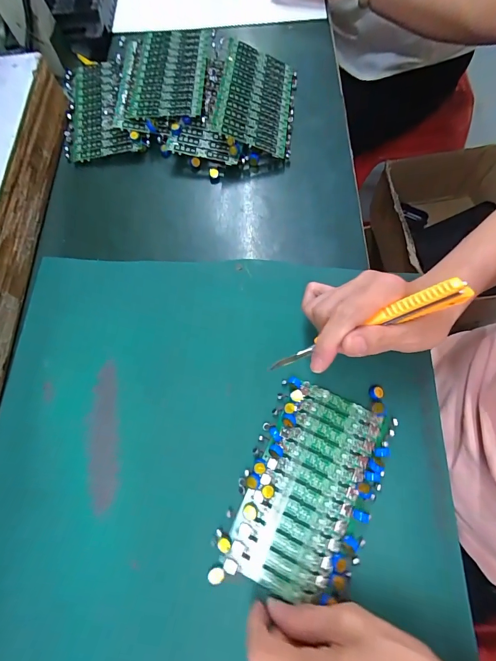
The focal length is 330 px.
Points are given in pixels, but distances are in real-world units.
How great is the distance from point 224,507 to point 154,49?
54.4 centimetres

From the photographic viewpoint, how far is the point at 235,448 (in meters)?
0.297

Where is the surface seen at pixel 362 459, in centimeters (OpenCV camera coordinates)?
(9.7, 11.0, 27.6)

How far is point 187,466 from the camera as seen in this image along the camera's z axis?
0.291 m

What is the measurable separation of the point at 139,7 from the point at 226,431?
2.816ft

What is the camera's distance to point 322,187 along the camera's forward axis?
38.6 cm

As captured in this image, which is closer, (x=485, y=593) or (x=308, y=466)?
(x=308, y=466)

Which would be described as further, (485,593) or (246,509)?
(485,593)

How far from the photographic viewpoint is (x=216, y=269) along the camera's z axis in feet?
1.134

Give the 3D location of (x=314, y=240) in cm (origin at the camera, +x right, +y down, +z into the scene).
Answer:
(7.4, -10.1, 36.5)

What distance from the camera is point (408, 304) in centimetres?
22.9

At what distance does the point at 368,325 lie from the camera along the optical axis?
234 mm

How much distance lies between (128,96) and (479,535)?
631mm

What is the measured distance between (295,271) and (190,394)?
166 mm

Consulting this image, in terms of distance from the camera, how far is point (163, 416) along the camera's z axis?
0.308 meters

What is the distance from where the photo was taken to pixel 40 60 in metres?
0.376

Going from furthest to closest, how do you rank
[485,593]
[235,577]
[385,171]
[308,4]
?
1. [385,171]
2. [308,4]
3. [485,593]
4. [235,577]

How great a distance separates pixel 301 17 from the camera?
0.503m

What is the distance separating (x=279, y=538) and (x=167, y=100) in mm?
477

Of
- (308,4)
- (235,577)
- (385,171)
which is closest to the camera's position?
(235,577)

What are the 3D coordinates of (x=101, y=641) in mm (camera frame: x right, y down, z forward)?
(-113, 241, 251)

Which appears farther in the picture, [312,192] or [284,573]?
[312,192]

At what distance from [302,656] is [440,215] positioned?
0.901 meters
